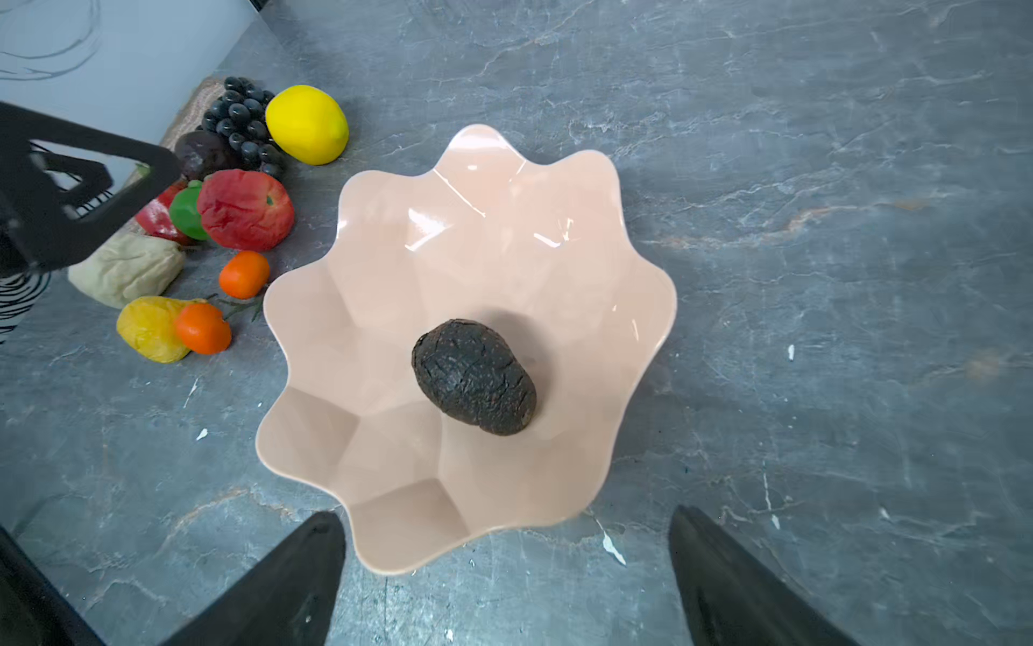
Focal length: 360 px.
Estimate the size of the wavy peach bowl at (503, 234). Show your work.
True size ≈ 23.9 cm
Edges: (256, 436), (652, 264)
Apparent size = √((652 - 256)² + (436 - 264)²) = 432 px
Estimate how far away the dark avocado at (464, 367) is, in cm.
19.9
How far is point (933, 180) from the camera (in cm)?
23.1
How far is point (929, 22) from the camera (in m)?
0.27
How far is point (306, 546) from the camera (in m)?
0.08
